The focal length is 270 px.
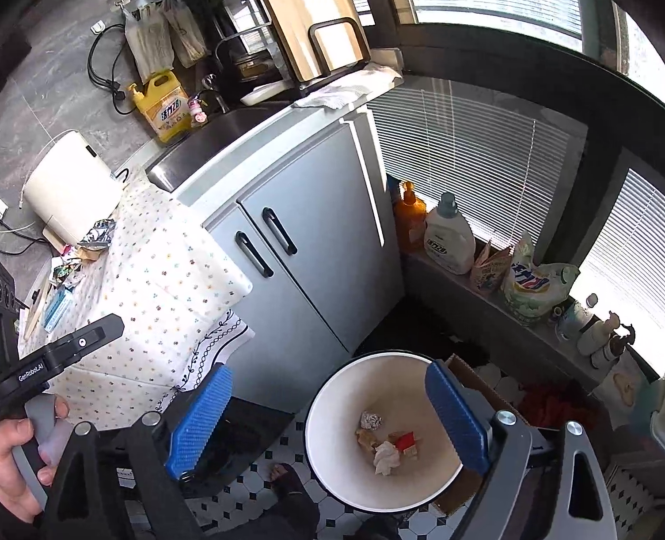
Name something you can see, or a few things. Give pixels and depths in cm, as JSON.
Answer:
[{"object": "white bin", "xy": [328, 390], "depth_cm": 38.0}]

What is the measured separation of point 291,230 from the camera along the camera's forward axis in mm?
512

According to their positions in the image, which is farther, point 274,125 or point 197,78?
point 197,78

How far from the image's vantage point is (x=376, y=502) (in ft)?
0.896

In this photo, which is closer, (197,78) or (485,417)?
(485,417)

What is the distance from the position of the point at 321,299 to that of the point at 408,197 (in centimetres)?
36.5

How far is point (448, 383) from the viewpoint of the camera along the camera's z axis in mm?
86

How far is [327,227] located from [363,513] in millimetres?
1006

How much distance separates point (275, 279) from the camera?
546 millimetres

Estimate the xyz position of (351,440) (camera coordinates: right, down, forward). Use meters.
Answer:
(0.039, 0.342, 0.468)

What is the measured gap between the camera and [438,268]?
78.6cm

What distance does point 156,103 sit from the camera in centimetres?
55.2

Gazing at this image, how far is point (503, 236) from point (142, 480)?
0.805 meters

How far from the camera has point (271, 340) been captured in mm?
634

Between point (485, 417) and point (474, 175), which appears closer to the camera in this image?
point (485, 417)

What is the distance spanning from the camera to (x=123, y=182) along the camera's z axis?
53.6 cm

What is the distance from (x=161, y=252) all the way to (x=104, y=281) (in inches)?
4.56

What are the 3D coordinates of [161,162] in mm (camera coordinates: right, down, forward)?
(-461, -302, 590)
